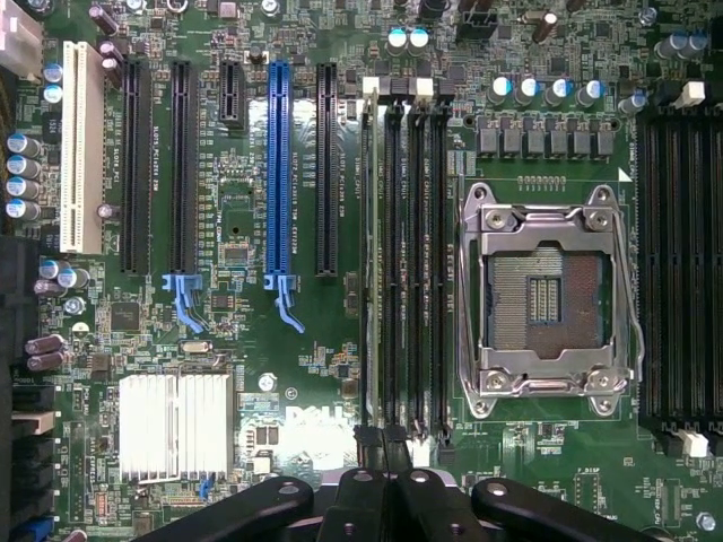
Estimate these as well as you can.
Judging from the image, how far is the ram at (x=368, y=260) from the surface at (x=183, y=318)? Use m. Leave out the unit.
0.081
What depth does the camera see the processor socket at (x=549, y=296) at? Use m. Leave out the unit.
0.196
Estimate, in the real 3D scene, the distance from the processor socket at (x=549, y=296) to the surface at (x=159, y=456). Use m. Leave out the unit.
0.180
More than 0.09 m between the camera and the ram at (x=368, y=260)? True or false?
true
